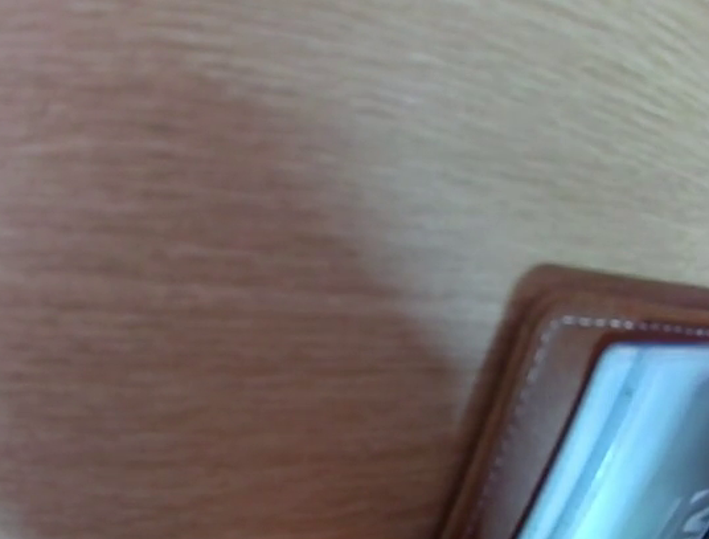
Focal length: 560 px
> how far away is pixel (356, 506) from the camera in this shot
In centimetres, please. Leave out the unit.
7.6
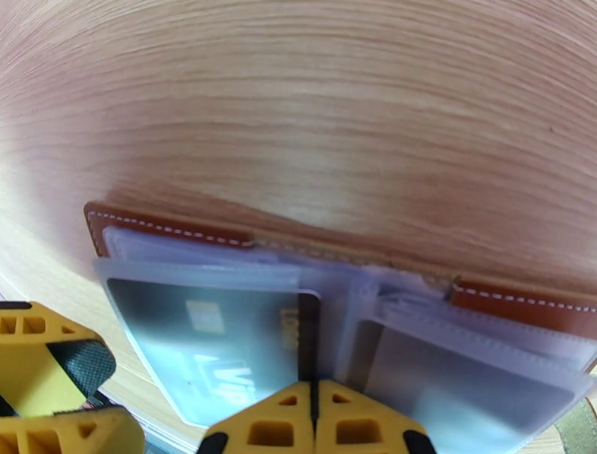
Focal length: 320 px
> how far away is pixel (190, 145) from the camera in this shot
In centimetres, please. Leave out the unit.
6.5
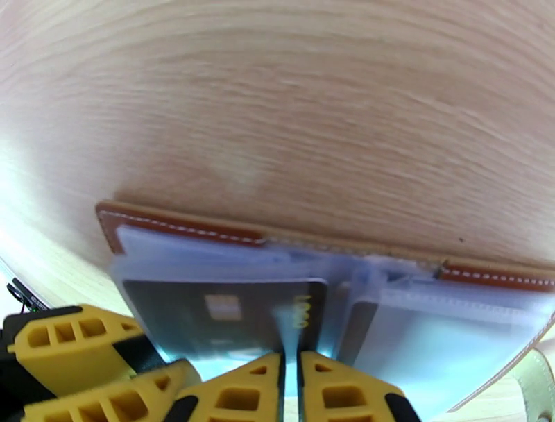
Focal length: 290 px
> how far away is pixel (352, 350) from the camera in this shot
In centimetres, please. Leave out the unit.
8.1
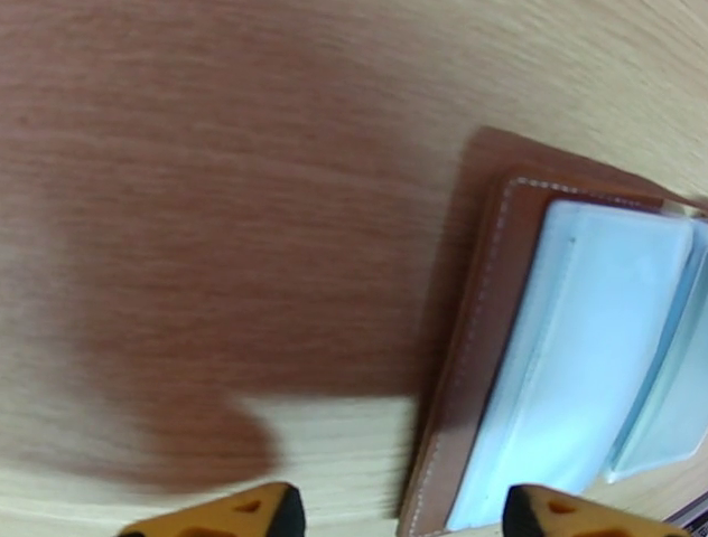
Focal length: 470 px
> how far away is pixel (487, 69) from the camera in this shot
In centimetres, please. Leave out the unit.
7.9
